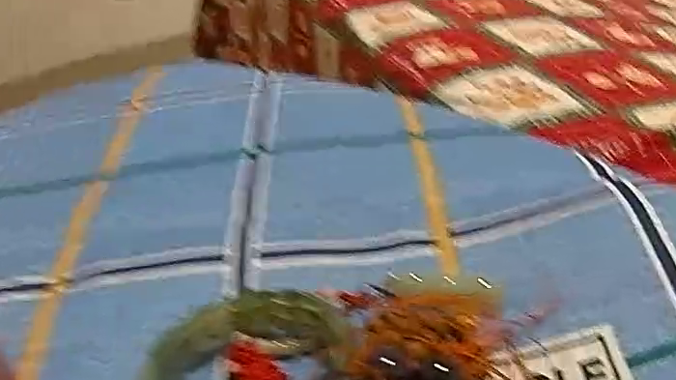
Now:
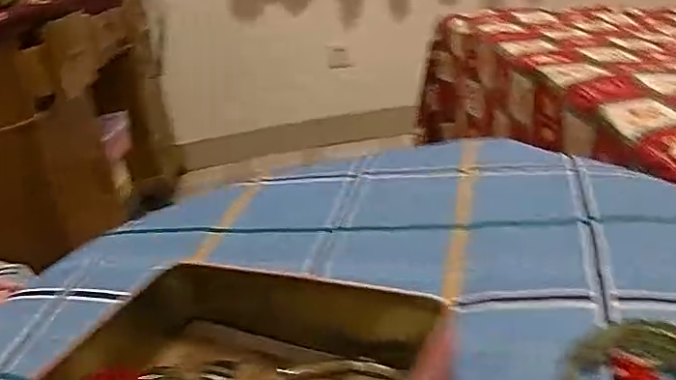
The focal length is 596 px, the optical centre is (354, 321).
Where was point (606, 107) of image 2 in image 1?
[352, 16]
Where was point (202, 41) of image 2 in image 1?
out of view
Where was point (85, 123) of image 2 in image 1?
out of view
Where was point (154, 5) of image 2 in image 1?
out of view
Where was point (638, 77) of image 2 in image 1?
out of view
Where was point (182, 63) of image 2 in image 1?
out of view
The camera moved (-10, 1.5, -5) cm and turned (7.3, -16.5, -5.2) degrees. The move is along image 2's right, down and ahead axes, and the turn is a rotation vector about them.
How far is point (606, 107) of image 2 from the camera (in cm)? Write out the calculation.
Match in image 1: (352, 16)
Lens distortion: too large to triangulate
Estimated depth ~ 57.8 cm
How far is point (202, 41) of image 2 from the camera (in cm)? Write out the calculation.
Match in image 1: out of view, so can't triangulate
Estimated depth ~ 196.0 cm
